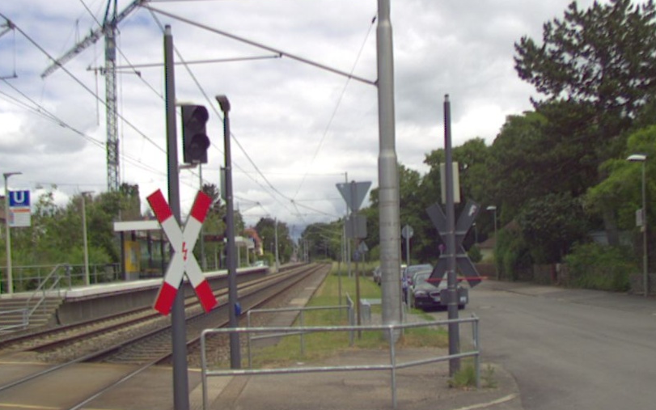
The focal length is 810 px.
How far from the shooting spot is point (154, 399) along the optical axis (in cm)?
959

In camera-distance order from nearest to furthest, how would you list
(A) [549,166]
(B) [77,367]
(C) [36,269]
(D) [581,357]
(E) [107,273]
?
(B) [77,367], (D) [581,357], (C) [36,269], (E) [107,273], (A) [549,166]

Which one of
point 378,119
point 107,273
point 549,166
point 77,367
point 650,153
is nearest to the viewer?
point 77,367

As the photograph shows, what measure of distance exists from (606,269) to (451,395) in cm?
2721

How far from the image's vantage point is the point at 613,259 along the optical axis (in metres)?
37.3

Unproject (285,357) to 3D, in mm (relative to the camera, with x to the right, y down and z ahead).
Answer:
(-808, 2802, 14998)

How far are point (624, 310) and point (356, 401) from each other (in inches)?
737

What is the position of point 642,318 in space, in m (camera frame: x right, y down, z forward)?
(8.81, 3.13, 22.89)

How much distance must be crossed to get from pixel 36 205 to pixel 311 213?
45379mm

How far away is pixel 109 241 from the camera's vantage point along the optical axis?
1632 inches

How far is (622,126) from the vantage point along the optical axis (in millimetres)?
43641

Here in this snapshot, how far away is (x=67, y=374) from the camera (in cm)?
1218

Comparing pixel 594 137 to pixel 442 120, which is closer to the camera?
pixel 442 120

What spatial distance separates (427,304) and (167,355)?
45.4 feet

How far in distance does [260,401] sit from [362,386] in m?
1.85

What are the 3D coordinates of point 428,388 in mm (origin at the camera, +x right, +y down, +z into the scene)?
(1352, 2427, 10853)

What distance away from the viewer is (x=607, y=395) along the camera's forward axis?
9.64 m

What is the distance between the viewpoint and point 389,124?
689 inches

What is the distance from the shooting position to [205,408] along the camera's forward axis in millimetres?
8925

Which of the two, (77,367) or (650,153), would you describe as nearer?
(77,367)

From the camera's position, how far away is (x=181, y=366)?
14.1m

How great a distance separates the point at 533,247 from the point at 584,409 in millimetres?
36800

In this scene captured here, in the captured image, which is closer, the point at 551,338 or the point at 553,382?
the point at 553,382
